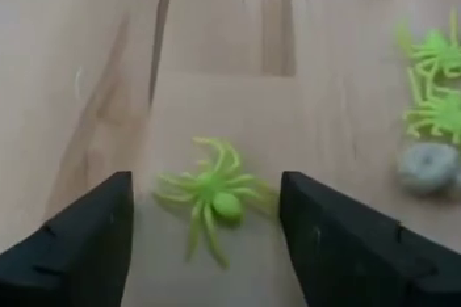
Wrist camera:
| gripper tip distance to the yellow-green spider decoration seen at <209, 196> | 2 mm |
